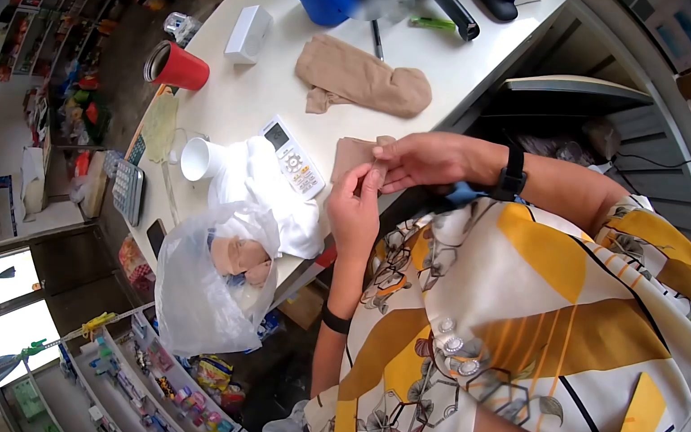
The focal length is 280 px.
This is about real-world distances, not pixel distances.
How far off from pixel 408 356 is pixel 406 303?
0.229 ft

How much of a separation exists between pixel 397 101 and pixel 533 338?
1.222 feet

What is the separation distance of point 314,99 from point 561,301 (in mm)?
443

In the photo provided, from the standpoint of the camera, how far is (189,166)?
0.433m

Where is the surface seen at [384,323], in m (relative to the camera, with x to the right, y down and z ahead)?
(0.040, 0.108, 0.264)

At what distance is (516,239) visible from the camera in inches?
8.09

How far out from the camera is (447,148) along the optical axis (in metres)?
0.326

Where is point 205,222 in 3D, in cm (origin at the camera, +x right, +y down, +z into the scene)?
(-19.9, 0.7, 35.9)

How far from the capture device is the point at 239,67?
49.2 centimetres

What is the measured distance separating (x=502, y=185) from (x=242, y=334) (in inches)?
18.57

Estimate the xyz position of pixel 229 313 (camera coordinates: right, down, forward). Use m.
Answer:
(-0.205, 0.169, 0.435)

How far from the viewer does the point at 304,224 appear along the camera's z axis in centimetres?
43.4

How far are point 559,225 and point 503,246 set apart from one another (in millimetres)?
67

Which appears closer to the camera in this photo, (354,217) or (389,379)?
(389,379)

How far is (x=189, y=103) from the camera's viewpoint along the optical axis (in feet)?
1.754

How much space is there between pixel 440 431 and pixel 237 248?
1.377 ft

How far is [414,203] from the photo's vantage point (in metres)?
1.510

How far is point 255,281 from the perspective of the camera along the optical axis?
0.477 metres

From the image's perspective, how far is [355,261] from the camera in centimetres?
35.8
